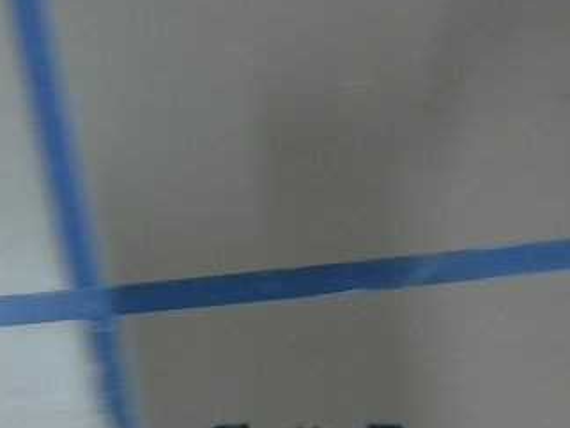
In camera coordinates, point (344,241) has a depth of 255mm.
Straight-line distance, point (330,53) to point (344,241): 58mm.
Going straight from point (190,7) to point (184,352) covers 108mm.
